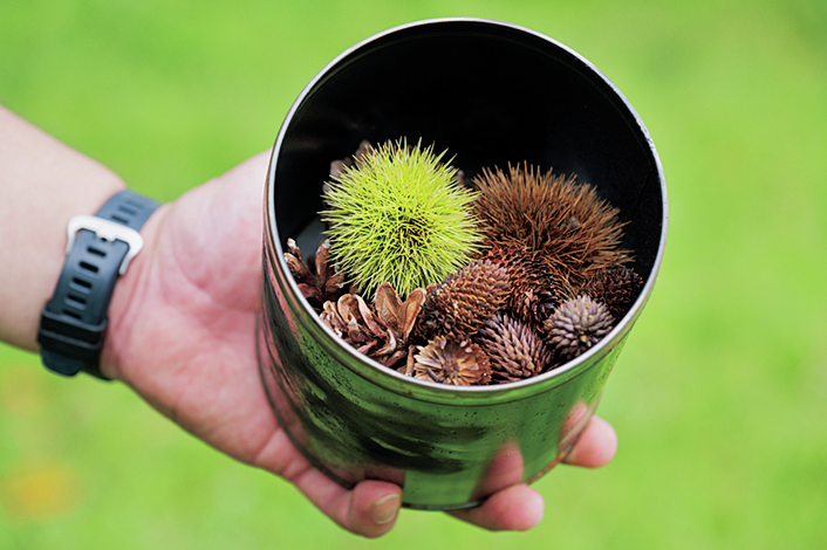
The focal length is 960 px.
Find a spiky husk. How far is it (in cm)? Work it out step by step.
Location: (398, 218)
Edge pixels: (326, 186), (476, 251)
Apparent span = √((476 − 326)² + (251 − 186)²) = 163 px
Actual span ≈ 5.2 cm
Distance from the camera = focal length × actual span / apparent span = 960 × 5.2 / 163 = 30.6 cm
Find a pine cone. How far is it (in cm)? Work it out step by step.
Location: (464, 301)
Edge pixels: (417, 334), (505, 270)
Apparent span = √((505 − 417)² + (334 − 270)²) = 109 px
Actual span ≈ 3.4 cm
Distance from the camera = focal length × actual span / apparent span = 960 × 3.4 / 109 = 29.9 cm
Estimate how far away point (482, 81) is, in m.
0.337
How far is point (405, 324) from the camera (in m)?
0.301
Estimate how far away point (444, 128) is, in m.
0.357
